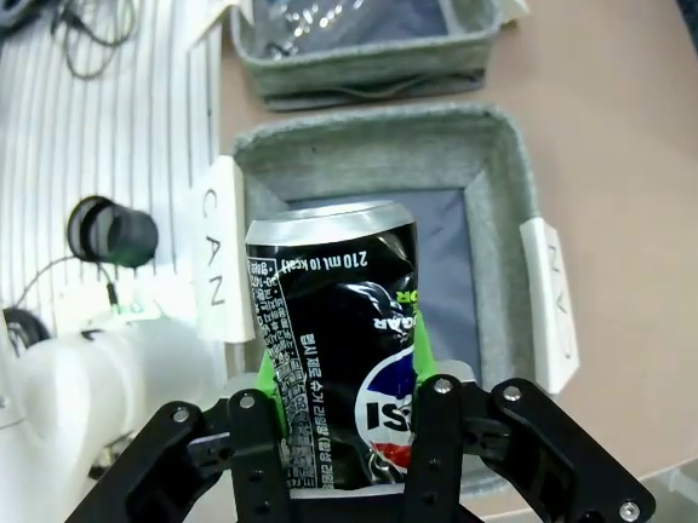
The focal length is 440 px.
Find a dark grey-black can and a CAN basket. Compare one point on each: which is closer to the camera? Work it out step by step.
Dark grey-black can: at (337, 331), depth ≈ 10.9 cm
CAN basket: at (503, 190), depth ≈ 34.5 cm
Comparison: 10.9 < 34.5
Answer: dark grey-black can
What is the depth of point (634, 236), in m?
0.379
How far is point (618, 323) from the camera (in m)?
0.371
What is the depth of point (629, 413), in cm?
35.8
